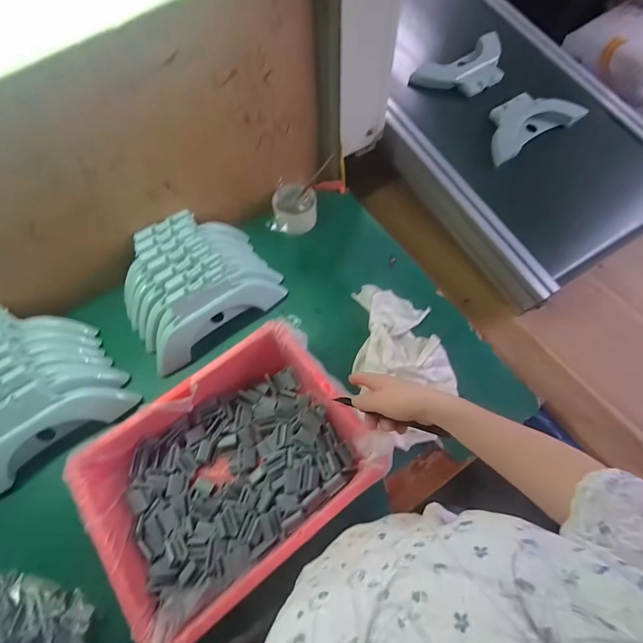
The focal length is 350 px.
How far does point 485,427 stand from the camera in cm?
38.6

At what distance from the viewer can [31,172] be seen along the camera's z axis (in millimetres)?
417

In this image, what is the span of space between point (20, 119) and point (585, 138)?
1117 mm

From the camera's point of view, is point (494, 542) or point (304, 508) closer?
point (494, 542)

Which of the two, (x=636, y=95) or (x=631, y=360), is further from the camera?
(x=636, y=95)

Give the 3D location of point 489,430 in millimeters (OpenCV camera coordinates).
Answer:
(183, 118, 382)

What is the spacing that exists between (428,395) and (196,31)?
0.511 m

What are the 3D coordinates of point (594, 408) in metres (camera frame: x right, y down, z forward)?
(0.459, 0.146, 0.593)

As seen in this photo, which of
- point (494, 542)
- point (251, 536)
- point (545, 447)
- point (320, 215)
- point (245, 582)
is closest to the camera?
point (494, 542)

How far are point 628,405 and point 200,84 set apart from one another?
0.862 m

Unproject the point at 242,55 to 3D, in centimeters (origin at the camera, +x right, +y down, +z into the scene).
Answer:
(-10.3, -34.7, 45.9)

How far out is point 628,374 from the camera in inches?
25.06

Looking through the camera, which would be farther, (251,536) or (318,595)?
(251,536)

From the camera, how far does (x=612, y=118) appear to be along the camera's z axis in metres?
0.812

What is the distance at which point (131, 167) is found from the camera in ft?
1.611

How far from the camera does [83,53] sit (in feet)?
1.196

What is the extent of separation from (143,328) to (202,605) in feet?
1.366

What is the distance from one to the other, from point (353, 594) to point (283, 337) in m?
0.329

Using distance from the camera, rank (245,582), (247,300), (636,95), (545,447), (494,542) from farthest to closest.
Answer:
(636,95)
(247,300)
(245,582)
(545,447)
(494,542)

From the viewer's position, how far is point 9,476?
524 mm

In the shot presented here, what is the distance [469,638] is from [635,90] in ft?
6.253

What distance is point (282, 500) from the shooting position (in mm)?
473

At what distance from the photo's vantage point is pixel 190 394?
1.644 feet
